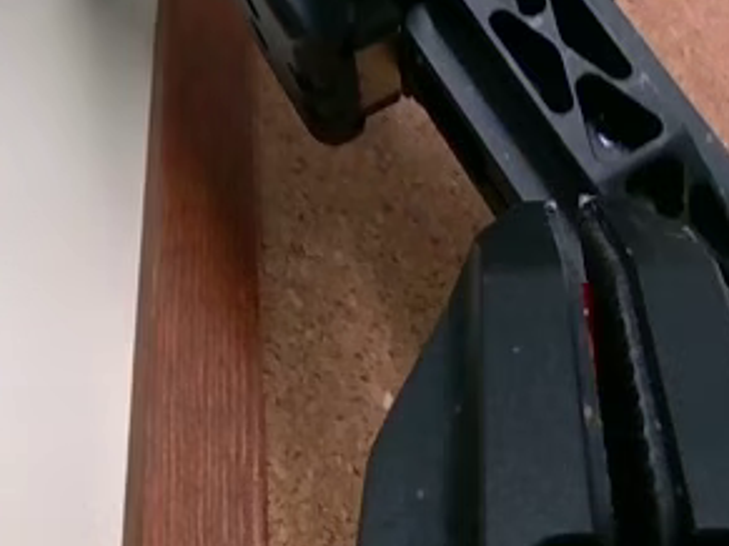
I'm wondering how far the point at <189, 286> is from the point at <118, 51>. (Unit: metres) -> 0.068 m
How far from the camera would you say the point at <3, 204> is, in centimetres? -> 17.9 cm
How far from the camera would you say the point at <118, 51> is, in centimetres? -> 20.9 cm
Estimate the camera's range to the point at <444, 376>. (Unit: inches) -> 2.9 in
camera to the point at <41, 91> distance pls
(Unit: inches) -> 7.7 in
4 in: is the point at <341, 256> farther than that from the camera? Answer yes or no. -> yes
